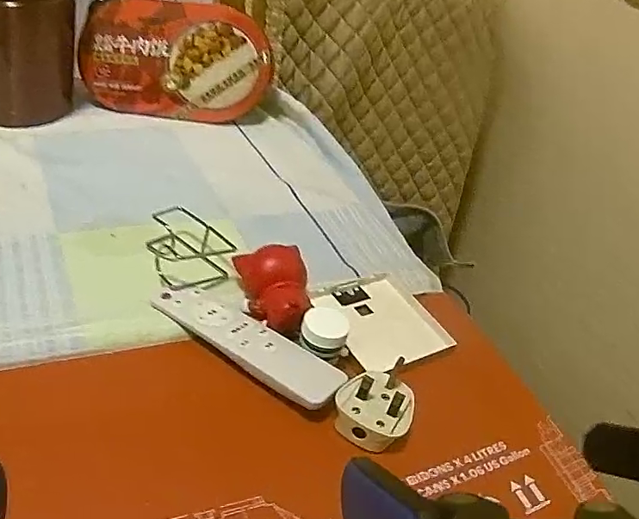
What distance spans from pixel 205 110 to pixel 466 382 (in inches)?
15.96

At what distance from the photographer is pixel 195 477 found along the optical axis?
0.339 metres

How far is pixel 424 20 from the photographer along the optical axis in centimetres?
86.4

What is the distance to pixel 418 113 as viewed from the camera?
940 millimetres

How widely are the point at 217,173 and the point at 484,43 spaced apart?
54.2cm

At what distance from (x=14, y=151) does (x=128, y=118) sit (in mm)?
141

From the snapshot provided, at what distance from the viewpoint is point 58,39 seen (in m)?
0.592

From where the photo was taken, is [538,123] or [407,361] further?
[538,123]

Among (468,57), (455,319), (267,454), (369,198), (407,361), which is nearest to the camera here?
(267,454)

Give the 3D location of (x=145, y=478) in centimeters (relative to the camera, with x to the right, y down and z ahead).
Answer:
(-9.3, 12.0, 32.9)

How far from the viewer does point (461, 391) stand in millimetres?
449

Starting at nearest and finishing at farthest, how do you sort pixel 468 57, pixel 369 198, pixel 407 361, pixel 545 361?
pixel 407 361, pixel 369 198, pixel 468 57, pixel 545 361

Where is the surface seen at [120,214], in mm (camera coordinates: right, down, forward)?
(-165, -39, 523)

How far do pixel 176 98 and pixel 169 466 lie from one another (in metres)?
0.447

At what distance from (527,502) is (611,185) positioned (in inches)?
25.91

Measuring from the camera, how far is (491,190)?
3.607ft

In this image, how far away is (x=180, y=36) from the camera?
64.9cm

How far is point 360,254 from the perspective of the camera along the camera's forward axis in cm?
55.4

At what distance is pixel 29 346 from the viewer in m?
0.382

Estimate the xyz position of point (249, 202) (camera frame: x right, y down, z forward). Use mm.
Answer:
(-63, -51, 579)

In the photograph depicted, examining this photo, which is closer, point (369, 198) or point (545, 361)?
point (369, 198)

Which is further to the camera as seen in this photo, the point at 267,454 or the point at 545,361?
the point at 545,361

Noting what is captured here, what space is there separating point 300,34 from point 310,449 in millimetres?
566
